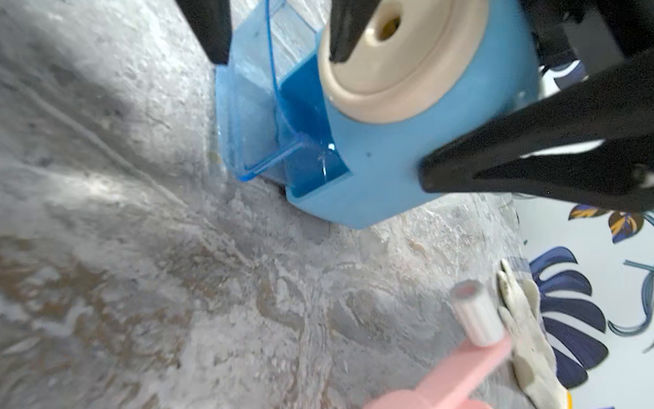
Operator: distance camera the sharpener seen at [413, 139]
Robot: 11.6 cm or so.
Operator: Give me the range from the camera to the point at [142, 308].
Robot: Close to 8.6 cm.
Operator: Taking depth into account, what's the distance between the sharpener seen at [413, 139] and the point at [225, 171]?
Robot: My estimate is 6.2 cm.
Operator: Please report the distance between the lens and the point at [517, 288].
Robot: 43.5 cm, roughly.
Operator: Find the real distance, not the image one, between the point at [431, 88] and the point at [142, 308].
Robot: ~9.3 cm
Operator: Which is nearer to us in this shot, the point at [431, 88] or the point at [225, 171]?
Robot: The point at [431, 88] is nearer.
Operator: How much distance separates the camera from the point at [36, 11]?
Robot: 8.6 cm, roughly.
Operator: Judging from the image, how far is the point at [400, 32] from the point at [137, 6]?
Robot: The distance is about 8.1 cm.
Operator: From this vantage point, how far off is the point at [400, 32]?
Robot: 10.9 cm.
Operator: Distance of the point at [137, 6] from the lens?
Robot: About 11.4 cm from the camera.
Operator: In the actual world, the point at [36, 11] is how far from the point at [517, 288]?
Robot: Close to 46.8 cm.
